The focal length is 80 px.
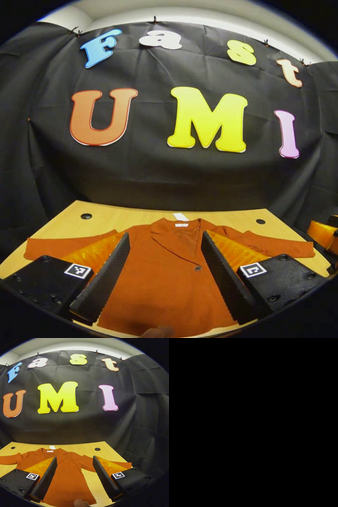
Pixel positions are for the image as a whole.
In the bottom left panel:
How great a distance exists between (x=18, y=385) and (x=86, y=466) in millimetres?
1018

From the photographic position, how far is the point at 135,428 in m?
0.79

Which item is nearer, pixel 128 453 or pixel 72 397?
pixel 72 397

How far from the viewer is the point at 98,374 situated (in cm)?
67.1

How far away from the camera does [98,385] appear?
67.6 cm

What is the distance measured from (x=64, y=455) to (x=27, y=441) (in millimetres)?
467

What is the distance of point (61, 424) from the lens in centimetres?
62.1

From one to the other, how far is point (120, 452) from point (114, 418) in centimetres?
53.0

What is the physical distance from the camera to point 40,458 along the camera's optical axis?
429 millimetres

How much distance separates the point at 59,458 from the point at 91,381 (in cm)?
82.1

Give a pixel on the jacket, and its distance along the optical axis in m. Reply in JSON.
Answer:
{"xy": [65, 476], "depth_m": 0.302}

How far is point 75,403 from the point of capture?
24.76 inches

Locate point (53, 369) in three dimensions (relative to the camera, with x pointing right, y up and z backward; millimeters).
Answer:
(-291, 631, -552)

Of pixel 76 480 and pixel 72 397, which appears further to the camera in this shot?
pixel 72 397

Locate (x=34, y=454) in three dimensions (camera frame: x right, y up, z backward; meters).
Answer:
(-0.399, -0.296, -0.469)

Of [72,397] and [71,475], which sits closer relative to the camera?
[71,475]

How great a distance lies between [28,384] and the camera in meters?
0.50

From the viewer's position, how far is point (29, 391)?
514mm
